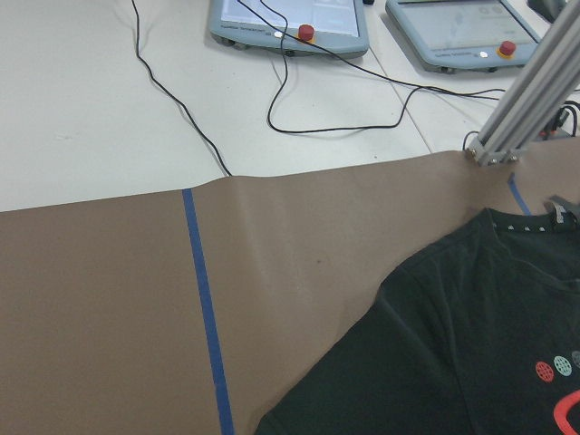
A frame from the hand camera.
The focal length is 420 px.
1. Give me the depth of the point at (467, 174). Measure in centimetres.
Around 53.4 centimetres
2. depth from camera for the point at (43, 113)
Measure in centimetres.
Around 63.2 centimetres
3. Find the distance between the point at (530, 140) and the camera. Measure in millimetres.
Around 528 millimetres
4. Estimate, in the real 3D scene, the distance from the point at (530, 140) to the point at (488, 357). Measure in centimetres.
Around 28.6 centimetres
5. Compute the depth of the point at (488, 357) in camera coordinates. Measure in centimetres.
Around 40.2 centimetres
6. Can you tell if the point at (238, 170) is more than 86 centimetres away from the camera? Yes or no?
No
